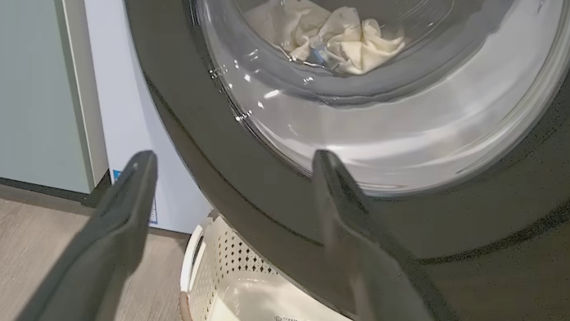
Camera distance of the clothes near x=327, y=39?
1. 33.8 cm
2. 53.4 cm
2
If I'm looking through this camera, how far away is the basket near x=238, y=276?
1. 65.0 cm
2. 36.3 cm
1
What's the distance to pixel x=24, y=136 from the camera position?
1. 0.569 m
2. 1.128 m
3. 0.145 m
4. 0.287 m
1
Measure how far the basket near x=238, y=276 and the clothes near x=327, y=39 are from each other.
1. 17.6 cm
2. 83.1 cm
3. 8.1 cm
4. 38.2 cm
4
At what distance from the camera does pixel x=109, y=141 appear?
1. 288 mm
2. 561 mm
2
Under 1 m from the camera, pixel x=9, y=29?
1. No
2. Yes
2
